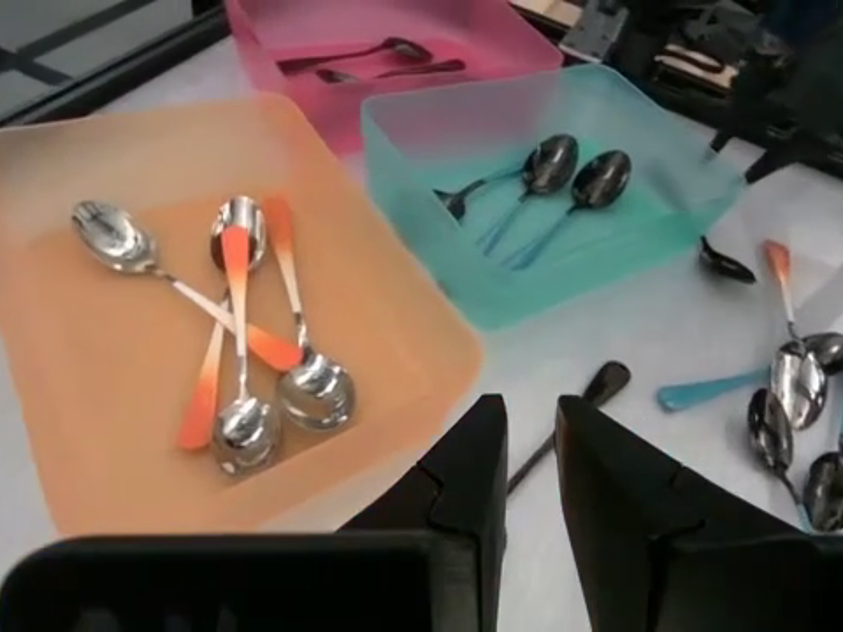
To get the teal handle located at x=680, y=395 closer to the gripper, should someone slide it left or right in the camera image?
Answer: left
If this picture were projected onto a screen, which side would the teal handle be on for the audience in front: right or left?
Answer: right
